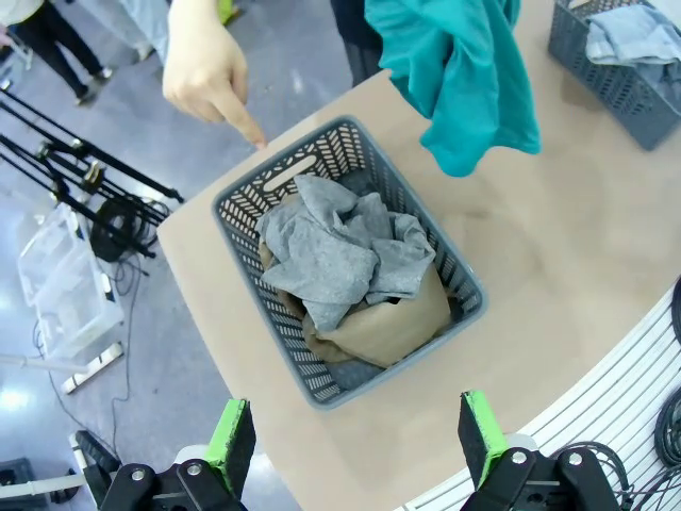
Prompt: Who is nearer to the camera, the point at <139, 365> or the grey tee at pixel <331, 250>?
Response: the grey tee at pixel <331, 250>

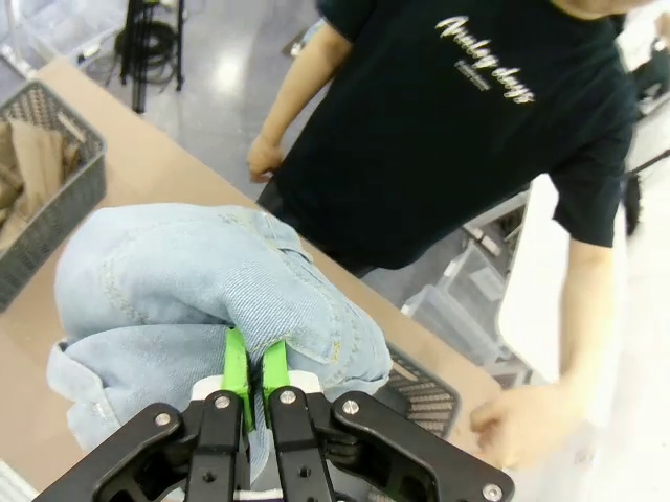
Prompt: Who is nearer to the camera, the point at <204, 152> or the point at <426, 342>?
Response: the point at <426, 342>

